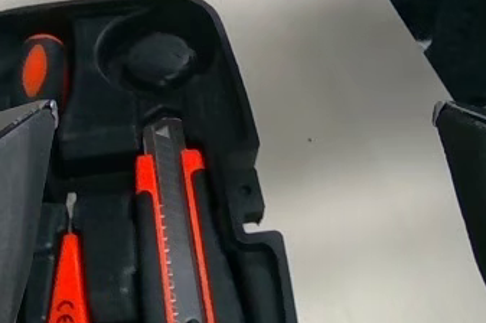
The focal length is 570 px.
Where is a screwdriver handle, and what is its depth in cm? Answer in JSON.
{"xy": [43, 75], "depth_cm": 25.9}
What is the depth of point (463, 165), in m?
0.095
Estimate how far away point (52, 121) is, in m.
0.105
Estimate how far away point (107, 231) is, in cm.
20.8
